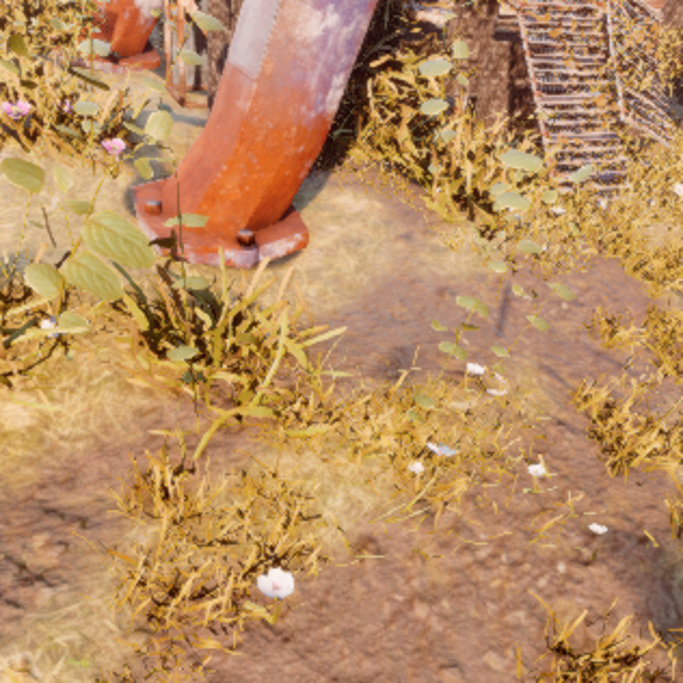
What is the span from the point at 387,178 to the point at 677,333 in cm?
532

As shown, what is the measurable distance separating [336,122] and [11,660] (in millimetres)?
10224

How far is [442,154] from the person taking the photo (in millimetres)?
12153

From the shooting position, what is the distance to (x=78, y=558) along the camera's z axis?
5.23m

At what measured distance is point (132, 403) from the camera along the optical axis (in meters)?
7.14

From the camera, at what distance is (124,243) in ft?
18.2

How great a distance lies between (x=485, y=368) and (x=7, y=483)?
16.1 feet

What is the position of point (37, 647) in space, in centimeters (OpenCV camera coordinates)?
(-205, 208, 442)

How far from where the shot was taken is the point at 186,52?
35.7 feet

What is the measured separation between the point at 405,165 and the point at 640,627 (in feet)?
29.2

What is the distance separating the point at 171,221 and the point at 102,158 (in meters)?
5.96

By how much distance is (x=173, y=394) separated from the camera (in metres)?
7.18

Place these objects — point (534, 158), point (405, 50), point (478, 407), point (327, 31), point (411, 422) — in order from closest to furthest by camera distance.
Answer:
point (411, 422)
point (478, 407)
point (534, 158)
point (327, 31)
point (405, 50)

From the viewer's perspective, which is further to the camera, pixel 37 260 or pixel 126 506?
pixel 37 260

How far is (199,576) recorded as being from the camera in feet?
15.8

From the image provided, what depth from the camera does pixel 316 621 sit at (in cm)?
513

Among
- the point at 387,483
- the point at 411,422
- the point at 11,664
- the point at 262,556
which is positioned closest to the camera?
the point at 11,664

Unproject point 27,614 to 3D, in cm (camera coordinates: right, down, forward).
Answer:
(-221, 194, 464)

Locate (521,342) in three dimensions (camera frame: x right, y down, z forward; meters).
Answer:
(2.36, 0.08, 9.13)

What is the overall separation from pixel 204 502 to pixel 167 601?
113cm

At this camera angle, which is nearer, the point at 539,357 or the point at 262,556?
the point at 262,556

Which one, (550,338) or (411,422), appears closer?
(411,422)

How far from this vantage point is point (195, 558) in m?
5.36
